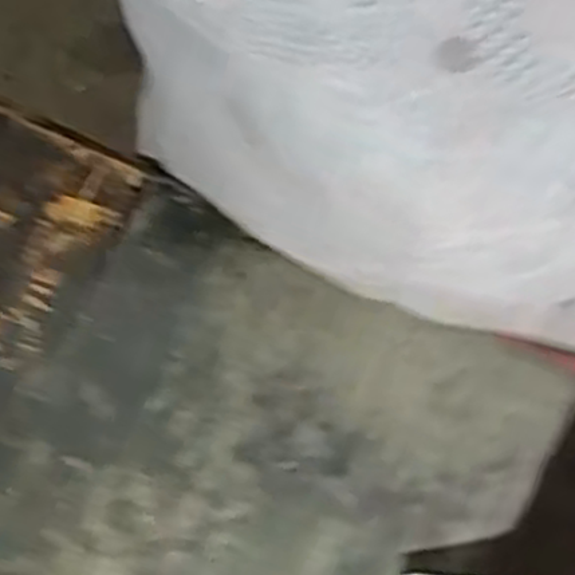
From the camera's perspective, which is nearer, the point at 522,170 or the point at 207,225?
the point at 522,170

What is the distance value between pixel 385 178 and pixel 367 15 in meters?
0.079

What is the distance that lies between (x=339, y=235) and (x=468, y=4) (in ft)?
0.454

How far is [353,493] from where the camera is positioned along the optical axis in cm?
52.2

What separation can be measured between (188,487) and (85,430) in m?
0.064

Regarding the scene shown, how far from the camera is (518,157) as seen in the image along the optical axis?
0.305m

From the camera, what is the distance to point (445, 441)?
0.526 meters

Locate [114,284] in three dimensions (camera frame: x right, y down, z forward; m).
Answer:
(-0.098, -0.002, 0.536)

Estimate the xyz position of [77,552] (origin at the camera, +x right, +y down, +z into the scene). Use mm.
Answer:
(-111, 139, 506)

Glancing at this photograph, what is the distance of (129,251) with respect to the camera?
538 millimetres

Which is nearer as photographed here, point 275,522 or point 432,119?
point 432,119

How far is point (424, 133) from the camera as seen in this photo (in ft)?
0.985

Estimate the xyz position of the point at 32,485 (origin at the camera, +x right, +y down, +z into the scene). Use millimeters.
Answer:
(-138, 106, 514)

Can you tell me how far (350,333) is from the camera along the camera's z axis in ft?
1.776

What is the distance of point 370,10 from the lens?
250 mm

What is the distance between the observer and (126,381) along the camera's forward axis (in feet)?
1.733

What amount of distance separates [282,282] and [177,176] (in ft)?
0.291

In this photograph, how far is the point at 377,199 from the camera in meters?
0.331

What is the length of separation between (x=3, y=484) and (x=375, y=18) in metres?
0.364

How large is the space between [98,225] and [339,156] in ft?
0.875
